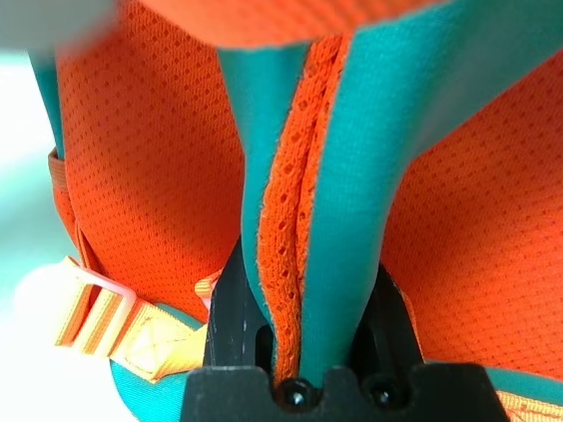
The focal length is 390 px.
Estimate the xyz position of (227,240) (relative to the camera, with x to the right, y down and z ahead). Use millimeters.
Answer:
(-17, 9, 122)

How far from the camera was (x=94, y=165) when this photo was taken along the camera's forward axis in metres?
0.123

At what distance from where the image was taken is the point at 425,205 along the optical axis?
0.346 ft

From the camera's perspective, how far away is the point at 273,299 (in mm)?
72

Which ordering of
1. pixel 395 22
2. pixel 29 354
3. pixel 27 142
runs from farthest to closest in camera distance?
1. pixel 27 142
2. pixel 29 354
3. pixel 395 22

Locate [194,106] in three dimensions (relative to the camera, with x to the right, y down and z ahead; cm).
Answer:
(-2.4, -2.8, 10.5)

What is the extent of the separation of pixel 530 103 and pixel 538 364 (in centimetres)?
7.8

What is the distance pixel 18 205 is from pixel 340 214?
11.21 inches

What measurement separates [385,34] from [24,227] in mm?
280

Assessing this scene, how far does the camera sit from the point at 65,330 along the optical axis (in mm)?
129

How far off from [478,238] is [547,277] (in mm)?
21

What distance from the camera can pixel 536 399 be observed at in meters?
0.122

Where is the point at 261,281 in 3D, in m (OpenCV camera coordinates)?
(-0.004, 0.013, 0.072)

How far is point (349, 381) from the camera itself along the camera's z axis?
0.065 meters

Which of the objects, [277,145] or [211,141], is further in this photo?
[211,141]

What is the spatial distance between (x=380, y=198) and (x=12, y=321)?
228mm

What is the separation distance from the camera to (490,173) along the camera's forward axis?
3.91 inches

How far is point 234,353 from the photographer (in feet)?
0.241

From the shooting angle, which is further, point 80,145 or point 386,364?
point 80,145

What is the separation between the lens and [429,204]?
0.105 m

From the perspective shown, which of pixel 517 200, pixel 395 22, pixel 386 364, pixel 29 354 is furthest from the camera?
pixel 29 354

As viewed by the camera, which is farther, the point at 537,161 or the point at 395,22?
the point at 537,161
